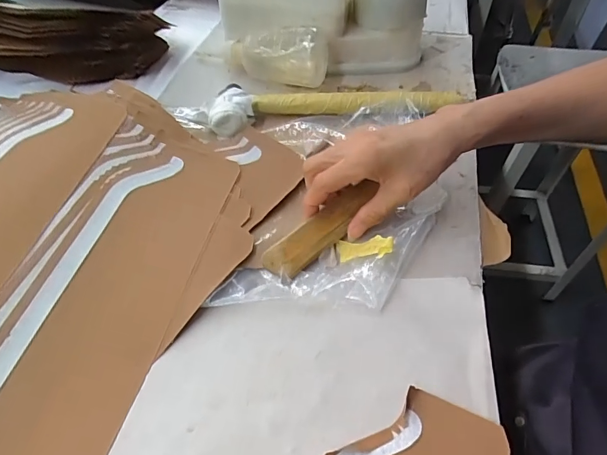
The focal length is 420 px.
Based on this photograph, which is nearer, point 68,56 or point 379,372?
point 379,372

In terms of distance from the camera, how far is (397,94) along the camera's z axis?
455 mm

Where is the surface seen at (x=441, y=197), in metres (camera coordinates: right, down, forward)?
(0.127, -0.027, 0.377)

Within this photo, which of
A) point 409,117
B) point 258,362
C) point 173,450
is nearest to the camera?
point 173,450

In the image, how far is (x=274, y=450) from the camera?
0.870ft

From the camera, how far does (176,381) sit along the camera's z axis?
290mm

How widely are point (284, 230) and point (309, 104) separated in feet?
0.54

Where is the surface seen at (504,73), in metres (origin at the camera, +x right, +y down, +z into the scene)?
(0.436, -0.333, 0.888)

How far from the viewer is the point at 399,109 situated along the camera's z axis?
445 mm

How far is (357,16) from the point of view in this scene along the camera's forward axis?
0.53 m

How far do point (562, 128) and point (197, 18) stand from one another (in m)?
0.56

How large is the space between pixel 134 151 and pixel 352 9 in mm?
314

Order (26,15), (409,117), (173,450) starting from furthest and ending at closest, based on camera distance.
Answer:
(26,15) → (409,117) → (173,450)

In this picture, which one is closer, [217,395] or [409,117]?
[217,395]

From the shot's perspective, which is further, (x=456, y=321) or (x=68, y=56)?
(x=68, y=56)

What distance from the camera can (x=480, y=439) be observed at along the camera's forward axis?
0.26 meters

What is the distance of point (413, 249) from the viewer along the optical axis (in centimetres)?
34.2

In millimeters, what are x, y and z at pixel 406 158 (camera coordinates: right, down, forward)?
(81, -54, 323)

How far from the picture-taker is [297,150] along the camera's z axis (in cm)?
42.9

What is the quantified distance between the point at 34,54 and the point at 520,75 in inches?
33.98

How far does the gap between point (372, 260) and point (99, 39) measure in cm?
40.2

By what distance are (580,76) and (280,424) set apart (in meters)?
0.37

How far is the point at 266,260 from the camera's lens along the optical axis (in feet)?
1.11
